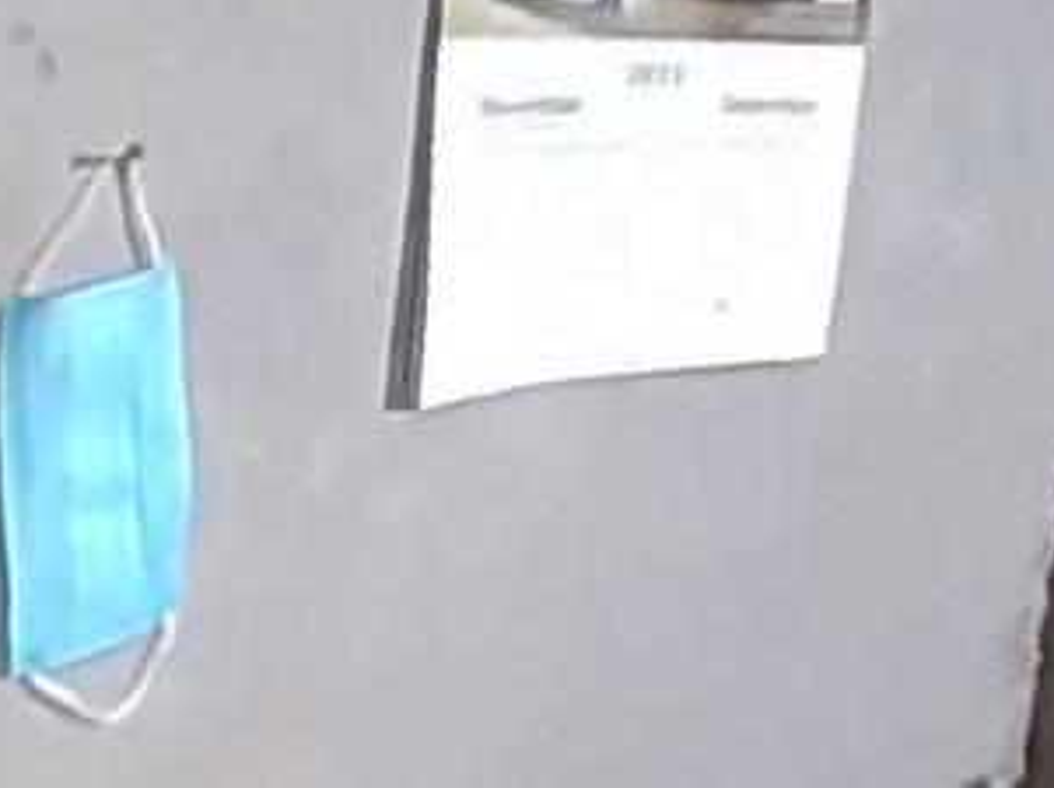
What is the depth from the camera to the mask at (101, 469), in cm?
103.9
